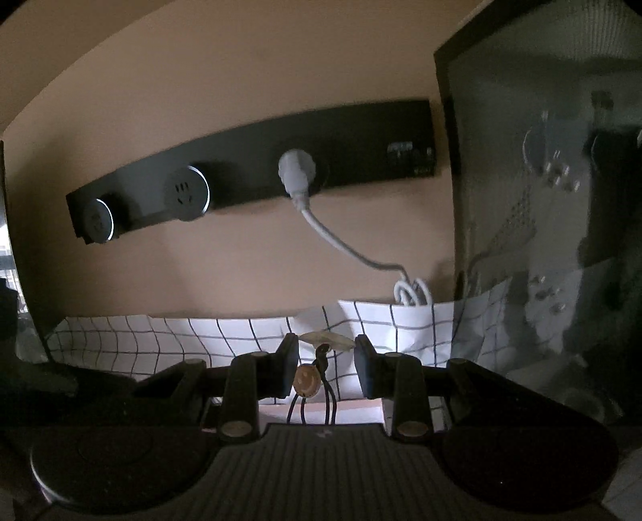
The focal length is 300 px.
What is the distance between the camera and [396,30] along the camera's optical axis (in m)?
0.230

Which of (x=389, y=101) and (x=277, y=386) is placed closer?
(x=277, y=386)

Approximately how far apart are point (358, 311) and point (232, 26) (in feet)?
1.183

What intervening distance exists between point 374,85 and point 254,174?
0.155 m

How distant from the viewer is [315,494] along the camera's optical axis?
0.040m

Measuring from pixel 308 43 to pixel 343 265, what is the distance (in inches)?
9.86

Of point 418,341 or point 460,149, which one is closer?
point 460,149

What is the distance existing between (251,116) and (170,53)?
0.145 meters

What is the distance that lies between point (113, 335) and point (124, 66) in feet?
1.358

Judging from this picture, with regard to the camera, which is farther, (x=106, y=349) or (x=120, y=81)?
(x=106, y=349)

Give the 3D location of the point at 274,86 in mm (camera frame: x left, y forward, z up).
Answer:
(50, 263, 193)

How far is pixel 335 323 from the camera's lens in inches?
13.81

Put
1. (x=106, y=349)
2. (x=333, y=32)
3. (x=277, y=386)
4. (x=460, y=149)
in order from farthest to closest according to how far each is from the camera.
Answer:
(x=106, y=349), (x=333, y=32), (x=460, y=149), (x=277, y=386)

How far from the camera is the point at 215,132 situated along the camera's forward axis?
28.3 centimetres

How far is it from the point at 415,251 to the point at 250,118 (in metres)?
0.231

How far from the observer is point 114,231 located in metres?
0.310

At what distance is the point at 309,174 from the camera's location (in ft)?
0.809

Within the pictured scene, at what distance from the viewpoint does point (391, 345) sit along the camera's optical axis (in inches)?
12.91

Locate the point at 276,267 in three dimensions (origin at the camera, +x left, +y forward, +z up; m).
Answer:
(0.054, 0.343, 0.008)

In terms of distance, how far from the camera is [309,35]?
0.239 meters

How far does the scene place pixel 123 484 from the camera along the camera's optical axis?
3.4 cm

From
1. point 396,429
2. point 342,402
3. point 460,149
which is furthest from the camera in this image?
point 342,402

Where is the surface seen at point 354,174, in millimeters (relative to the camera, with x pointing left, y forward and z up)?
(-31, 290, 99)
